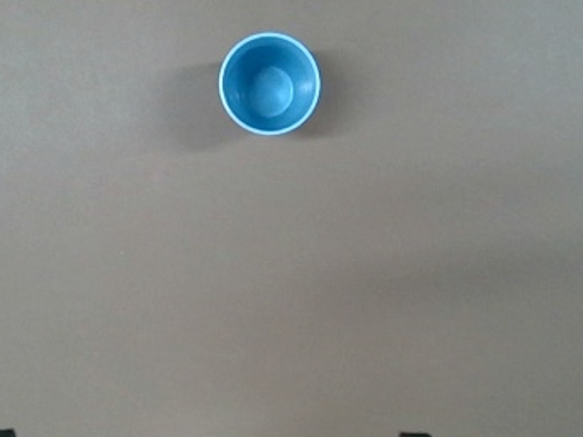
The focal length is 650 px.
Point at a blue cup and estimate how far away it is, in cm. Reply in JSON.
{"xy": [269, 82], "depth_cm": 58.6}
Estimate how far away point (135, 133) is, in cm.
60.8
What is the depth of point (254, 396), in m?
0.646
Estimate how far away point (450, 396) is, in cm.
64.3
